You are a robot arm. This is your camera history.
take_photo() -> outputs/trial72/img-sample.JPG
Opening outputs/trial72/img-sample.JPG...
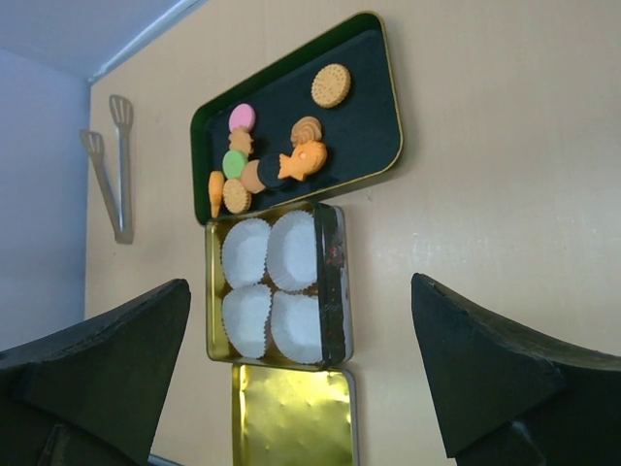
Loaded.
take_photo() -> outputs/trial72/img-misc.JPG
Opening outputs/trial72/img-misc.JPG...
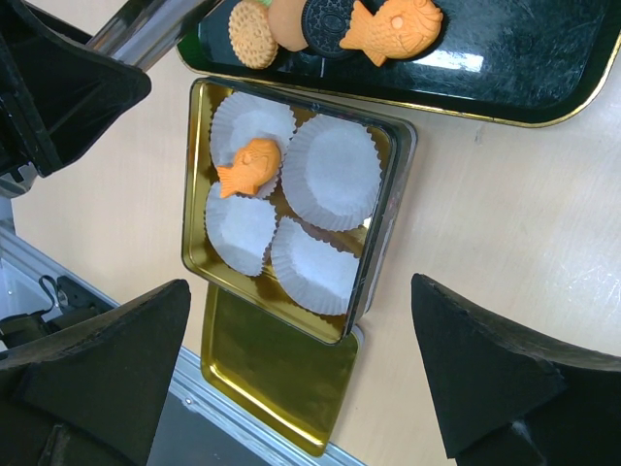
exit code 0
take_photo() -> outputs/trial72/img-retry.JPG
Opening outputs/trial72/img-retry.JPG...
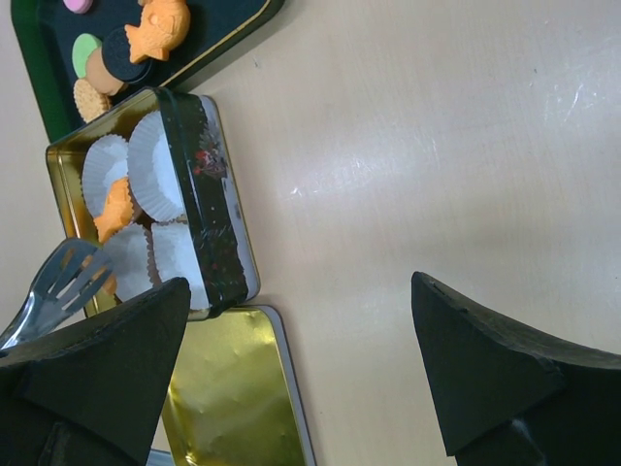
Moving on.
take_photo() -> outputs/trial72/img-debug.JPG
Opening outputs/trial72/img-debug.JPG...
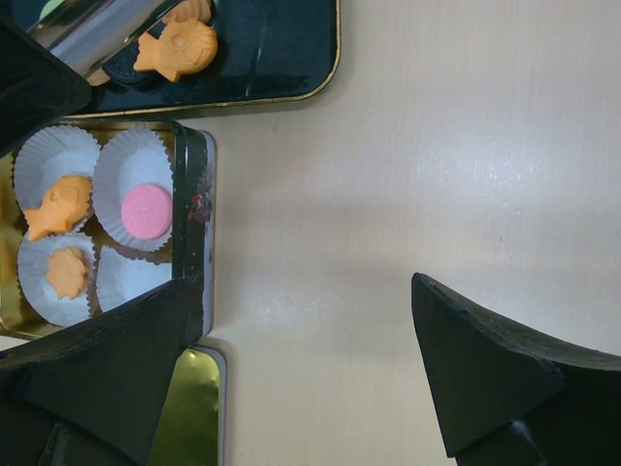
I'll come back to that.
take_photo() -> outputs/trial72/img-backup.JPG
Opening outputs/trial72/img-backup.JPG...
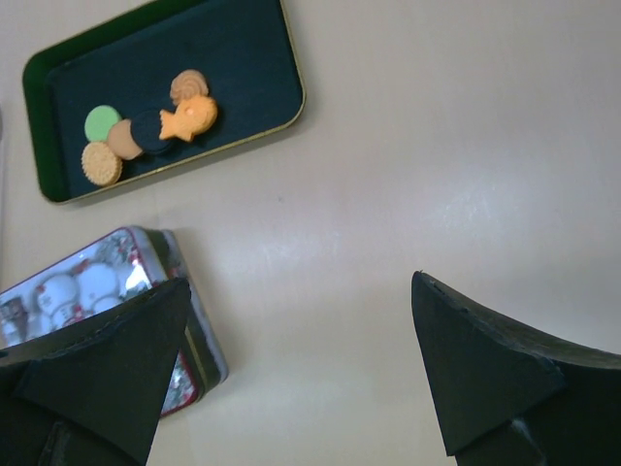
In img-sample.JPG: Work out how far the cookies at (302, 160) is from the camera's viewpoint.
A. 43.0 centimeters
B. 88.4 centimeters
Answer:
A
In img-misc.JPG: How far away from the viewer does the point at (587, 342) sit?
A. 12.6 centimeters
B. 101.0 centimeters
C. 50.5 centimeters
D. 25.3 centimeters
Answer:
D
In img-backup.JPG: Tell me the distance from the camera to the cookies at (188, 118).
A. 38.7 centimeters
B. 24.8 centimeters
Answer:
A
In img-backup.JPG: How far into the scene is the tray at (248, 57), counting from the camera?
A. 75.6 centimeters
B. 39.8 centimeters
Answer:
B
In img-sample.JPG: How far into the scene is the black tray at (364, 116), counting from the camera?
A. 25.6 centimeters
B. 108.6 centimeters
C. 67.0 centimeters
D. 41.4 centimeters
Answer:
D
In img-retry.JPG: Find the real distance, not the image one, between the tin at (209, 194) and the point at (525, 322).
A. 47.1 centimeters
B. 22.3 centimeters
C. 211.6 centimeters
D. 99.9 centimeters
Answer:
B
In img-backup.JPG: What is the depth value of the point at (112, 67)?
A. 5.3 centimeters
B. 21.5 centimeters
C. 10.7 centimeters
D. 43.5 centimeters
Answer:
D
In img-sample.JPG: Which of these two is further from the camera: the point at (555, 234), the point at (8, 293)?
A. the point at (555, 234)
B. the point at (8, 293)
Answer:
B
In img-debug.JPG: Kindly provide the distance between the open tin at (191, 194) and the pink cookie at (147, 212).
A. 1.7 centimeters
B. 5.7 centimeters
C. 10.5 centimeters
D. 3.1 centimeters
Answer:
B
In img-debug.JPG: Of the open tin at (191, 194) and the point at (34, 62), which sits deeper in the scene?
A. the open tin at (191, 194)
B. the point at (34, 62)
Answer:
A
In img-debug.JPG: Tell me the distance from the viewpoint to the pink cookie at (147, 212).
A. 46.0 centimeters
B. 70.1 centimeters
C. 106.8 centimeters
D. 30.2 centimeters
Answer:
D
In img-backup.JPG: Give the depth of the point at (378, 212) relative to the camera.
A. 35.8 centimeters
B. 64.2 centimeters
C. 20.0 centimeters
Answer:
A
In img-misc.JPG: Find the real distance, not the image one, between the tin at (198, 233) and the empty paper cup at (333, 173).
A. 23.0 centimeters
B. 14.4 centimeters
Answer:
B
